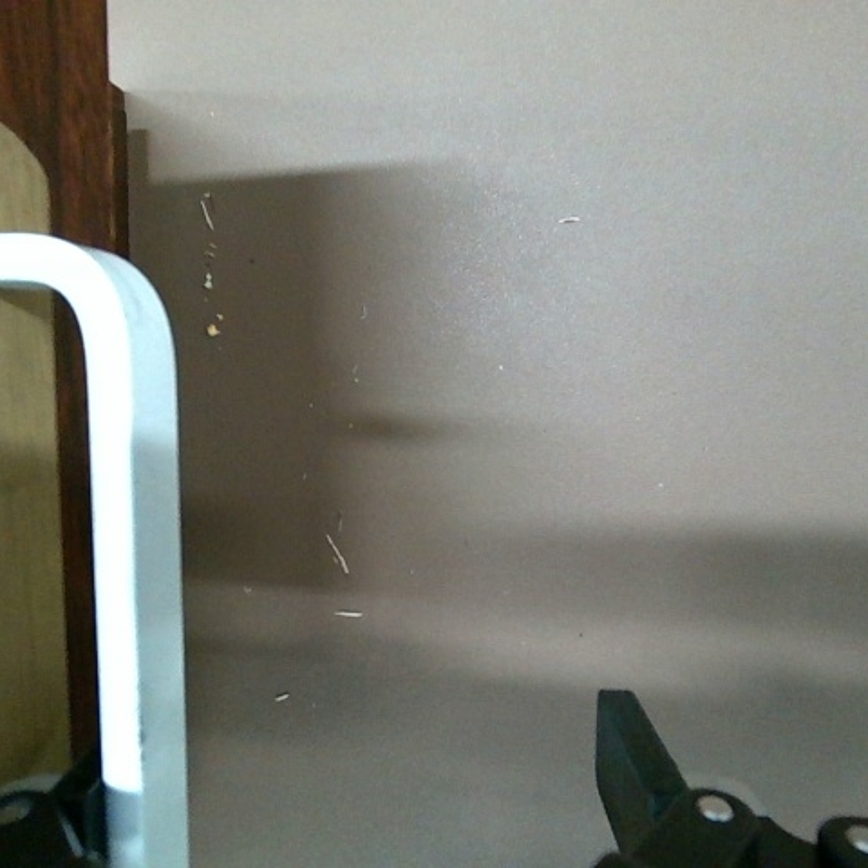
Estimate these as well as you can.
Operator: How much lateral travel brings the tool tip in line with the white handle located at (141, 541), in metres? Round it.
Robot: For the white handle located at (141, 541): 0.04 metres left.
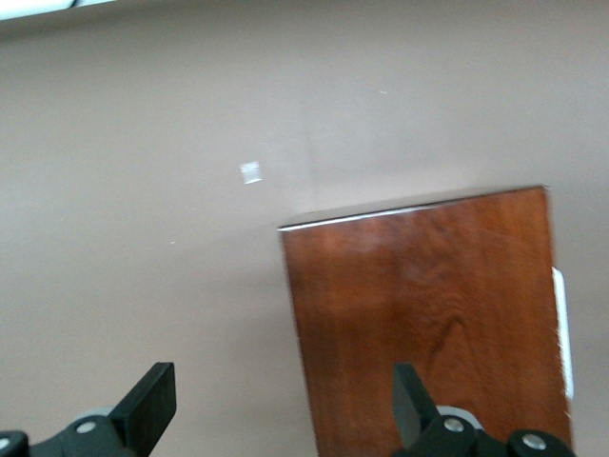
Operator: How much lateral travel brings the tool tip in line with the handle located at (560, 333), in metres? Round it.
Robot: For the handle located at (560, 333): 0.26 metres right.
